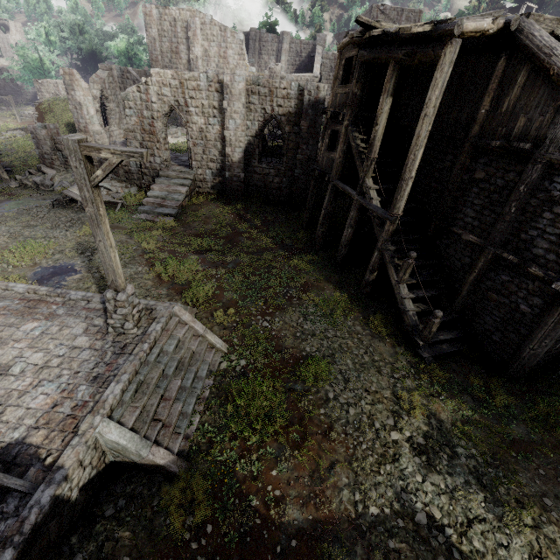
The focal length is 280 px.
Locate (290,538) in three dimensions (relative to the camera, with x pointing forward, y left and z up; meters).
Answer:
(5.62, -0.22, -5.19)

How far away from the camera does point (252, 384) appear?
8297mm

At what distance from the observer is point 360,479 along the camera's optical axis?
261 inches

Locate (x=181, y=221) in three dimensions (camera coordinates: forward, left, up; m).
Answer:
(18.11, 6.37, 3.76)

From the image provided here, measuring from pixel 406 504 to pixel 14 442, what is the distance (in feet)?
26.7

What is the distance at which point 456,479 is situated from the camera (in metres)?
6.77

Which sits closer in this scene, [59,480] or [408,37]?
[59,480]

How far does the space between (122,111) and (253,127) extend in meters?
17.9

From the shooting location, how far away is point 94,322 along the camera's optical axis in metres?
7.95

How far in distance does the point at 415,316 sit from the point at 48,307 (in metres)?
11.9

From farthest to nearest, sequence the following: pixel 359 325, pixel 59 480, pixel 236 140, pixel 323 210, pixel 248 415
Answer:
pixel 236 140
pixel 323 210
pixel 359 325
pixel 248 415
pixel 59 480

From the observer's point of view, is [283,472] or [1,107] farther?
[1,107]

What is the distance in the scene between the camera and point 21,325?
7.64 metres

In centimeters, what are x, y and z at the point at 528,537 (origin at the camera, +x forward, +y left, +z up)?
(585, -520, -539)

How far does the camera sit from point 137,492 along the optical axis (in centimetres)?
605

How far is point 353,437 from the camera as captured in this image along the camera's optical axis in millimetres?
7391

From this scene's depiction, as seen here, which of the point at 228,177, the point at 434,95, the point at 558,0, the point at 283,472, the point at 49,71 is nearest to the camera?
the point at 283,472

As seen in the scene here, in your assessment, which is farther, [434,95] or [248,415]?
[434,95]

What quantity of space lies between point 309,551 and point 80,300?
8.78 metres

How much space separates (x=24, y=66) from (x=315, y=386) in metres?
72.1

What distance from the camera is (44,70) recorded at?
4984cm

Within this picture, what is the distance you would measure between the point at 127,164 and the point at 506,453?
25544 mm

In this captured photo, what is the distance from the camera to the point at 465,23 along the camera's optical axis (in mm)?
7621
